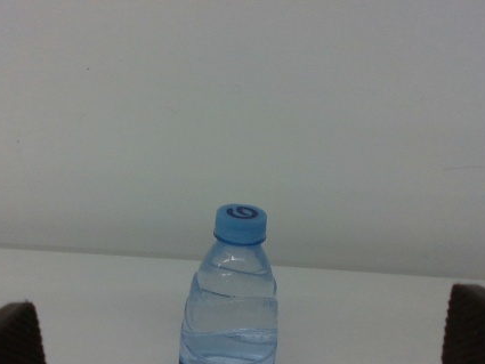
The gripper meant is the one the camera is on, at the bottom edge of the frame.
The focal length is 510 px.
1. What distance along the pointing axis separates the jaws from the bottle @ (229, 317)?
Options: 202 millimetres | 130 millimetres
202 millimetres
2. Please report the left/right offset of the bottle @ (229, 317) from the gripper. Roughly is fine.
left 3 millimetres
